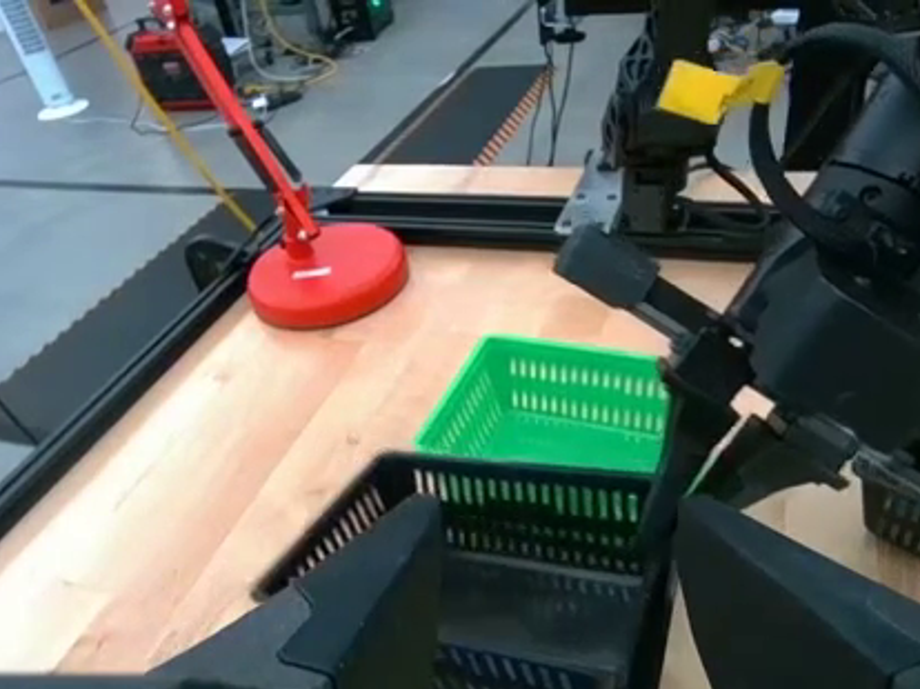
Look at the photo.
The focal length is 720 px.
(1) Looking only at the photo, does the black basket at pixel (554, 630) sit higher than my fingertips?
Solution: No.
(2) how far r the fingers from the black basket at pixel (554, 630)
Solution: About 27.5 centimetres.
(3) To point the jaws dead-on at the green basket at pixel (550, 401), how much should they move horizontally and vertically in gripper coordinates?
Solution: The gripper should go 3.1 centimetres right and 11.2 centimetres down.
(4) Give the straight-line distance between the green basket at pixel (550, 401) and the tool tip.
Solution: I'd put it at 39.3 centimetres.
